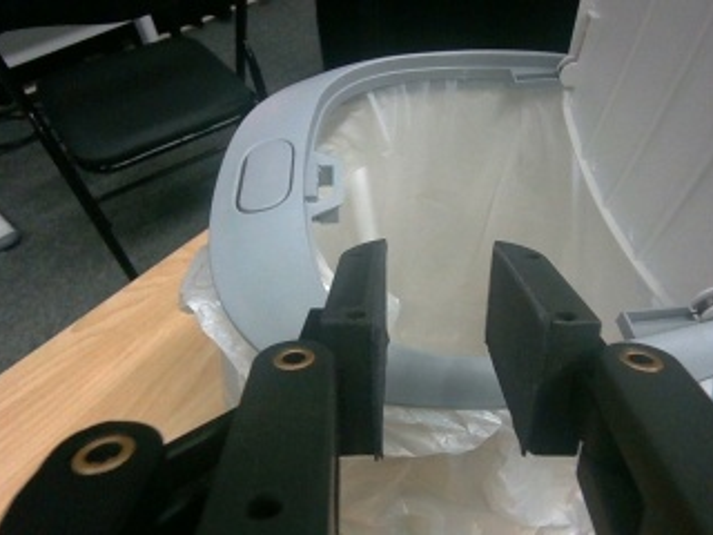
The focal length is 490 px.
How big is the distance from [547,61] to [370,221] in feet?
0.431

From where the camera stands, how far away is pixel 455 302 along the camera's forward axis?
1.158 ft

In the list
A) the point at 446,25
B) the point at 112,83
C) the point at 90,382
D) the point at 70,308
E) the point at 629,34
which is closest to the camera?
the point at 629,34

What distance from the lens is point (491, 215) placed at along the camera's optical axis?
0.322 meters

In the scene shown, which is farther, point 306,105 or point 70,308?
point 70,308

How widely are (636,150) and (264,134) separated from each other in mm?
153

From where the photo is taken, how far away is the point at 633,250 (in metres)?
0.189

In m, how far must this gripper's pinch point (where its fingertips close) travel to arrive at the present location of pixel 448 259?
0.238

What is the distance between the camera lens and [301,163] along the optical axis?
18.9cm

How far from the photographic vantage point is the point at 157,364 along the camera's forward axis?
0.426m

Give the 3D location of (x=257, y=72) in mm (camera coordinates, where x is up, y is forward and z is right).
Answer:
(415, 1046, -208)

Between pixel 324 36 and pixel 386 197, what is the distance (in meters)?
1.404

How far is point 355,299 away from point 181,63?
3.868ft

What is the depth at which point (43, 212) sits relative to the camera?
1.465m

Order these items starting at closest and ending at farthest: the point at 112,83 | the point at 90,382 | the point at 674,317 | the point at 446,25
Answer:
the point at 674,317, the point at 90,382, the point at 112,83, the point at 446,25

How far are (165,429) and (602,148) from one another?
0.362 m

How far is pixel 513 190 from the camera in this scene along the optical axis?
30.3cm

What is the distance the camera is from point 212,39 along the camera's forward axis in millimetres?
2064

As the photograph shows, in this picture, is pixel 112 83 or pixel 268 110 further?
pixel 112 83

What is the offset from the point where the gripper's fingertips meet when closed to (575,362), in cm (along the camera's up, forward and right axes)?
(-1.3, -3.5, 1.7)

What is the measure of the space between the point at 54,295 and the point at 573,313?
1.430 m

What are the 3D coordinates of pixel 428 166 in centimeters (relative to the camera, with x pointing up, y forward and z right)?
(6.1, 28.8, 4.4)

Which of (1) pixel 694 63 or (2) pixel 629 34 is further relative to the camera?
(2) pixel 629 34

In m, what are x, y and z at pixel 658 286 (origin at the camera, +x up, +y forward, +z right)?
(-0.007, 0.174, 0.114)

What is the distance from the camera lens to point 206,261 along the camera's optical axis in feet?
0.608

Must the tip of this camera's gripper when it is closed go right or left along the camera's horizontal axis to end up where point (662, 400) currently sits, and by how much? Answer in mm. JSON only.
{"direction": "right", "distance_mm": 21}

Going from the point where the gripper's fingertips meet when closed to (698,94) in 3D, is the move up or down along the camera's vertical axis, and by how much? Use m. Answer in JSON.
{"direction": "up", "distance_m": 0.060}
